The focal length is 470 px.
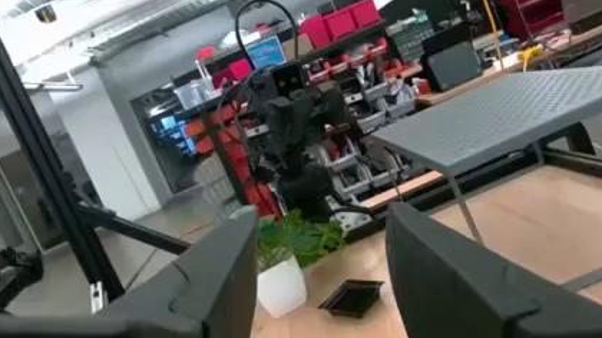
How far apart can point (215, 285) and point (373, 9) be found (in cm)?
241.4

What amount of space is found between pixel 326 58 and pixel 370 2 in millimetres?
357

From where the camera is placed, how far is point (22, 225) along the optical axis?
458.4 centimetres

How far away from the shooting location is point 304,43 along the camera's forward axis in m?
2.339

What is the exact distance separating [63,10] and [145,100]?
118.3cm

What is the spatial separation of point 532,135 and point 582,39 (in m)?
2.269

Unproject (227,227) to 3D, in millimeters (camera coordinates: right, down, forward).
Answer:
(-15, 11, 91)

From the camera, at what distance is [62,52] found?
4.556 m

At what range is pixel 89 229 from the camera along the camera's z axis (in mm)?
723

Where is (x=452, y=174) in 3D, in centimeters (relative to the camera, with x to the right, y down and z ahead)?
(13.3, 0.4, 41.9)

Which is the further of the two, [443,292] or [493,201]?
[493,201]

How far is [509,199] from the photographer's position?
675 mm

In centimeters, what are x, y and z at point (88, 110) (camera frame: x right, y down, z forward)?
(-228.5, -62.1, 480.9)

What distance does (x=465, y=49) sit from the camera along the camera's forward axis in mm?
2292

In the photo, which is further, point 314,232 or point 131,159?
point 131,159

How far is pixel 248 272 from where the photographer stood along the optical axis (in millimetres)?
87

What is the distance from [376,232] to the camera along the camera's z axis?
0.763m

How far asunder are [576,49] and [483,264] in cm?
266.6

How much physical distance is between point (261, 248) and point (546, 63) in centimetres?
236.6

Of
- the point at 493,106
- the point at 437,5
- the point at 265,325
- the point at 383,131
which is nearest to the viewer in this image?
the point at 493,106

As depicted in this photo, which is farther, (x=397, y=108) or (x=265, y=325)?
(x=397, y=108)

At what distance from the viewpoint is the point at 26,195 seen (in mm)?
4560

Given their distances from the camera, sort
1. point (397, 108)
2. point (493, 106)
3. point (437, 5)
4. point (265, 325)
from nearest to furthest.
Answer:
point (493, 106) → point (265, 325) → point (397, 108) → point (437, 5)
